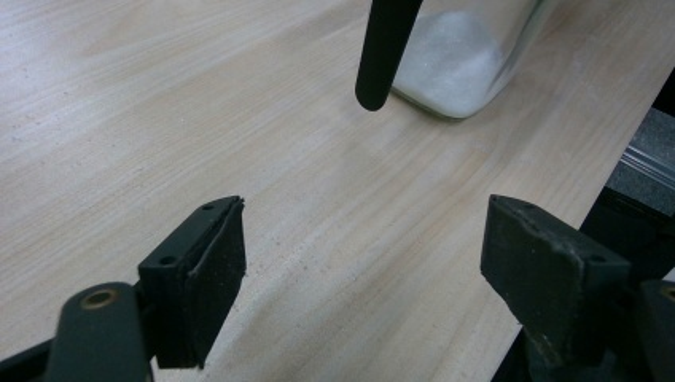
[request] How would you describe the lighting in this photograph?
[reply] The lighting is soft and fairly even, with a few faint shadows on the table.
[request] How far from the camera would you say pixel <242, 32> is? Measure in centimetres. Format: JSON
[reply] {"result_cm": 20.6}
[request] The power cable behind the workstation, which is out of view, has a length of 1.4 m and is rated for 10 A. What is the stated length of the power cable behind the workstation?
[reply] 1.4 m
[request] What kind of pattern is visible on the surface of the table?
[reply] Light wood grain
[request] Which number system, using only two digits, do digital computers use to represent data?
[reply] The binary system
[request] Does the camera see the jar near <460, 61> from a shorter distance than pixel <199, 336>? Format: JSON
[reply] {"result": false}
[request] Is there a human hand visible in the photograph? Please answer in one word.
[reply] No
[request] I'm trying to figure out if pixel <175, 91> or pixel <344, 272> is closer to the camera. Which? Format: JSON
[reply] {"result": "pixel <344, 272>"}
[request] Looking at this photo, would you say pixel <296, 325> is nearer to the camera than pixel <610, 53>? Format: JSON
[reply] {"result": true}
